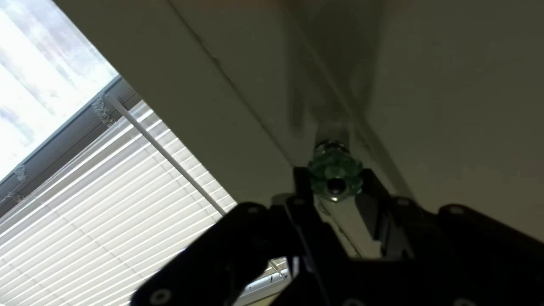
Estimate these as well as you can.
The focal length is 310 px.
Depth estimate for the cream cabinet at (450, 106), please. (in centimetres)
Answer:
I'd estimate 16.3 centimetres.
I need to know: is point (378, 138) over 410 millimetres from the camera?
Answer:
no
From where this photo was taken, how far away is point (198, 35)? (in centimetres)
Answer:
Depth: 15.3 centimetres.
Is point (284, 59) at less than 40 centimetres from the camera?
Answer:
yes
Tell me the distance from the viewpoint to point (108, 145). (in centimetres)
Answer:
Estimated at 55.0 centimetres.
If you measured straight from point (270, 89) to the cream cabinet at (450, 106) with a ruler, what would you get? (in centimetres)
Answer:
approx 9.5 centimetres
